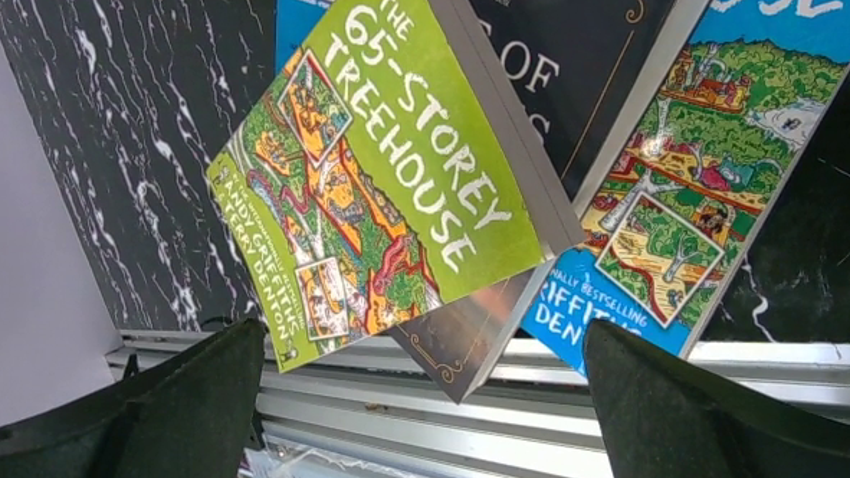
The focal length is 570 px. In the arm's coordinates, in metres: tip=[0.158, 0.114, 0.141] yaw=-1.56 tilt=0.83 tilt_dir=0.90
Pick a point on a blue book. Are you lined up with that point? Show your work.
Blue book: at (711, 195)
Going straight down, the gripper lands at: (533, 266)
Offset right in the image ≈ 0.039 m
Offset up in the image ≈ 0.020 m
Image right, in the arm's axes = (cos(yaw), sin(yaw)) = (cos(-1.56), sin(-1.56)) = (0.011, -1.000)
Image up, in the arm's axes = (-sin(yaw), cos(yaw)) = (1.000, 0.011)
Move = offset right × image right + offset up × image up = 0.039 × (0.011, -1.000) + 0.020 × (1.000, 0.011) = (0.020, -0.039) m
New position = tip + move = (0.158, 0.114) + (0.020, -0.039) = (0.178, 0.075) m
Length of the move = √(0.020² + (-0.039)²) = 0.044 m
Lined up (within 0.02 m)? 0.044 ≥ 0.02, so no
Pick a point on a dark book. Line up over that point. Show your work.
Dark book: at (581, 36)
Going straight down, the gripper lands at: (533, 266)
Offset right in the image ≈ -0.001 m
Offset up in the image ≈ 0.071 m
Image right, in the arm's axes = (cos(yaw), sin(yaw)) = (cos(-1.56), sin(-1.56)) = (0.011, -1.000)
Image up, in the arm's axes = (-sin(yaw), cos(yaw)) = (1.000, 0.011)
Move = offset right × image right + offset up × image up = -0.001 × (0.011, -1.000) + 0.071 × (1.000, 0.011) = (0.071, 0.002) m
New position = tip + move = (0.158, 0.114) + (0.071, 0.002) = (0.229, 0.116) m
Length of the move = √(0.071² + 0.002²) = 0.071 m
Already lined up (within 0.02 m)? 0.071 ≥ 0.02, so no
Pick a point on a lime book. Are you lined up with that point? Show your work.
Lime book: at (396, 182)
Going straight down, the gripper lands at: (533, 266)
Offset right in the image ≈ -0.068 m
Offset up in the image ≈ 0.017 m
Image right, in the arm's axes = (cos(yaw), sin(yaw)) = (cos(-1.56), sin(-1.56)) = (0.011, -1.000)
Image up, in the arm's axes = (-sin(yaw), cos(yaw)) = (1.000, 0.011)
Move = offset right × image right + offset up × image up = -0.068 × (0.011, -1.000) + 0.017 × (1.000, 0.011) = (0.016, 0.068) m
New position = tip + move = (0.158, 0.114) + (0.016, 0.068) = (0.174, 0.182) m
Length of the move = √(0.016² + 0.068²) = 0.070 m
Lined up (within 0.02 m)? 0.070 ≥ 0.02, so no
